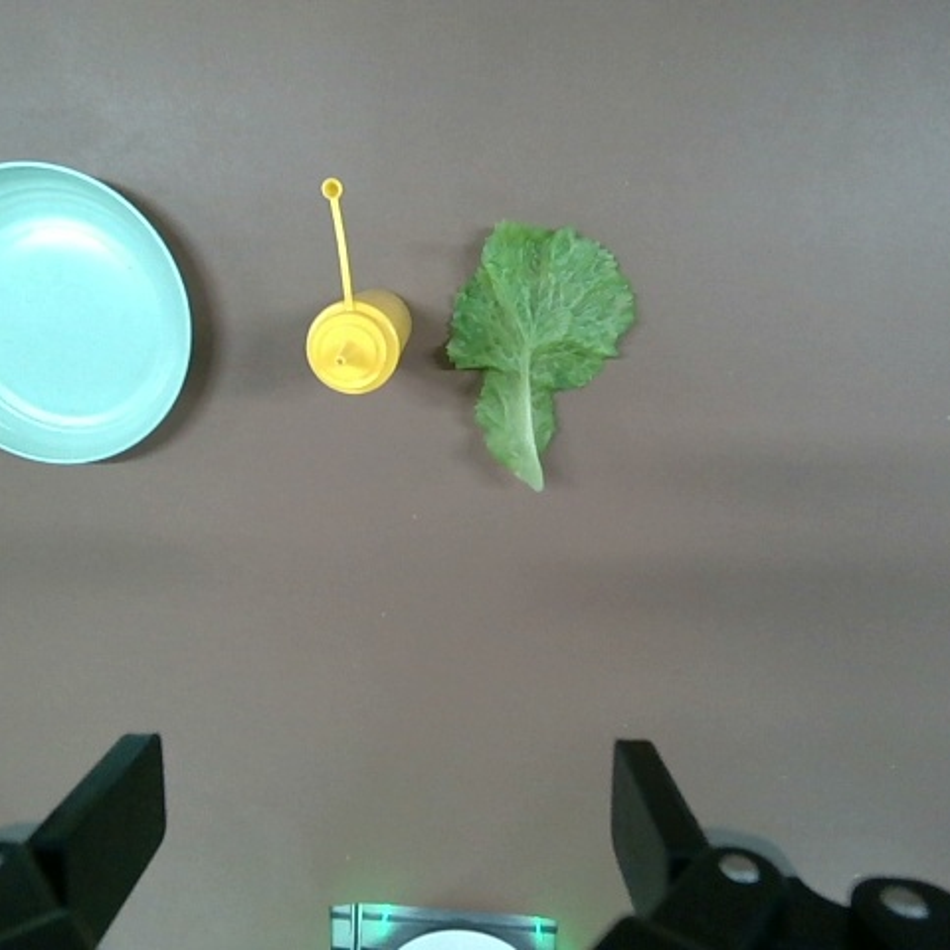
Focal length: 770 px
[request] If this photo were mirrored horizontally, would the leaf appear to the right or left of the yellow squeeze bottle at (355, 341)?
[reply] left
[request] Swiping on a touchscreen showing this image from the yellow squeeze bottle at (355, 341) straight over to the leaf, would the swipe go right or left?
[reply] right
